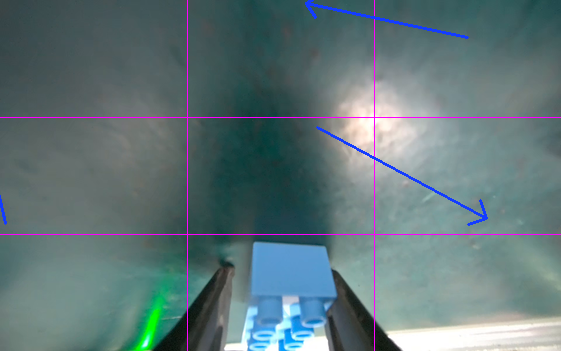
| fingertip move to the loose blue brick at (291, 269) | right by 0 in / up by 1 in / back by 0 in |
